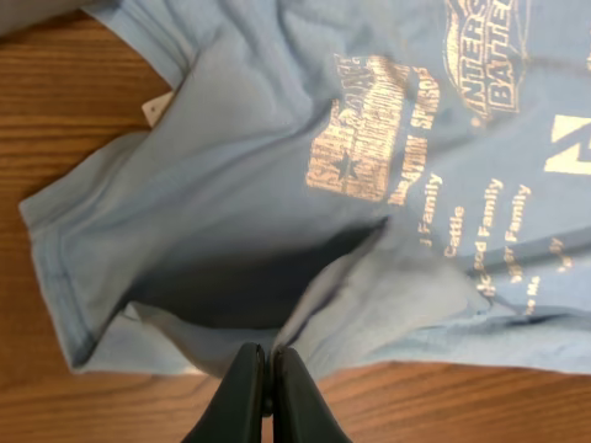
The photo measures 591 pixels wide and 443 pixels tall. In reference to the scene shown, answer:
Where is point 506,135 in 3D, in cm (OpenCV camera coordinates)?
(13.4, -5.4, 26.1)

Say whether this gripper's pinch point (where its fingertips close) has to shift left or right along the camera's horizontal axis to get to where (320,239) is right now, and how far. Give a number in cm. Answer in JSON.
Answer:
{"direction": "right", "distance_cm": 2.2}

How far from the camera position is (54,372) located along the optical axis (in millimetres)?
245

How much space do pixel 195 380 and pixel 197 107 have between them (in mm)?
176

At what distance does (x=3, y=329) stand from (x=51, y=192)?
0.305 feet

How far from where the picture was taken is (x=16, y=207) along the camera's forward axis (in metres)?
0.22

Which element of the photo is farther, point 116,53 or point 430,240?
point 430,240

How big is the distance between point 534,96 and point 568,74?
25 mm

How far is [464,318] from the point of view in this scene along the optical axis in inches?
11.07

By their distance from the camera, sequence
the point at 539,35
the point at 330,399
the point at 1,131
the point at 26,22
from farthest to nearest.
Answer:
the point at 330,399 > the point at 539,35 > the point at 1,131 > the point at 26,22

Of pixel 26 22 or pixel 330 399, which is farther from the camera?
pixel 330 399

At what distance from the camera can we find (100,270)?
0.23m

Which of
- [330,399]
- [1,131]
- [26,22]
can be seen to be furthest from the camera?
[330,399]

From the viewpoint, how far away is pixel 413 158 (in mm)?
253

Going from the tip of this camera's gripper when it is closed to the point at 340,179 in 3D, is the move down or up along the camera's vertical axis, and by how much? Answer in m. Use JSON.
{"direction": "up", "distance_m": 0.060}

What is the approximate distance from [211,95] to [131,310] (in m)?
0.14

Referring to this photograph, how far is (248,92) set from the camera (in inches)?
8.95

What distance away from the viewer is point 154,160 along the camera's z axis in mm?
226

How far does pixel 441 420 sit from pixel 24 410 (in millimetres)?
294

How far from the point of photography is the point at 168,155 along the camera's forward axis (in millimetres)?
227

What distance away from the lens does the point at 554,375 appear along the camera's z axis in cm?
31.5

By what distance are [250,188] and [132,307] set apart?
0.10 m

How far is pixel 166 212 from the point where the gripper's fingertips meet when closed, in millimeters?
161

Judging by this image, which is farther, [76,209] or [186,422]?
[186,422]

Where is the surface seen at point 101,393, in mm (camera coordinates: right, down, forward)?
(-128, 113, 254)

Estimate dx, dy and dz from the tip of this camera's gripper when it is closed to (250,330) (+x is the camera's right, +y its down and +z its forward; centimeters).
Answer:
(-2.3, 3.7, 16.3)

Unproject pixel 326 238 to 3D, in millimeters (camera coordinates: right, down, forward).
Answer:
(19, 11, 254)
